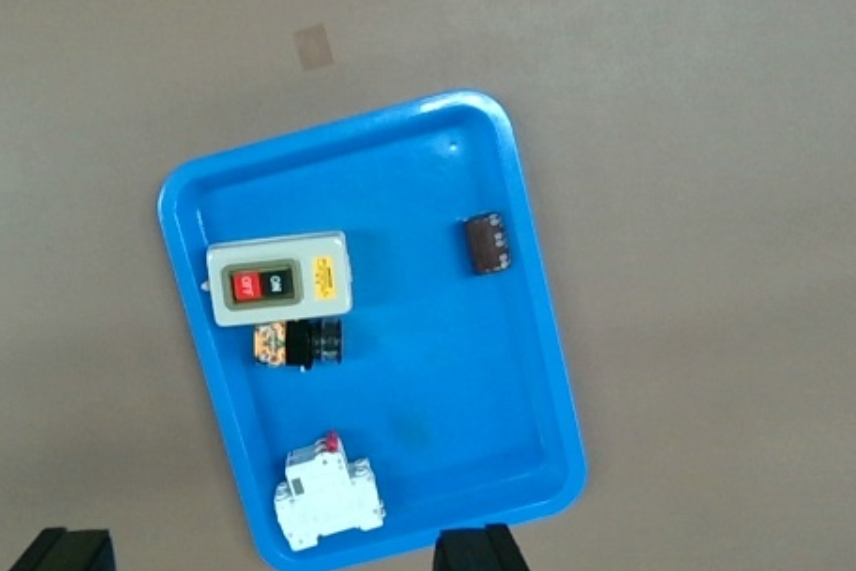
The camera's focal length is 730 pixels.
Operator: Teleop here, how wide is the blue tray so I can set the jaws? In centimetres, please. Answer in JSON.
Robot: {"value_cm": 26.1}
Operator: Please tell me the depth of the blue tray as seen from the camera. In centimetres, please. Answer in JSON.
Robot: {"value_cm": 57.5}
